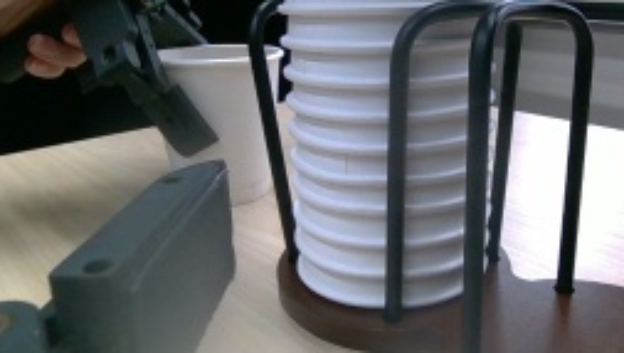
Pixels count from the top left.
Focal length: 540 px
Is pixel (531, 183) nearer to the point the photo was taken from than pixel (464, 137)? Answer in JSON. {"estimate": false}
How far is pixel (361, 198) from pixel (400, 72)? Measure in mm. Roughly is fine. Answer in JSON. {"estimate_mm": 51}
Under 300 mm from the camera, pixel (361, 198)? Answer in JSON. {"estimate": true}
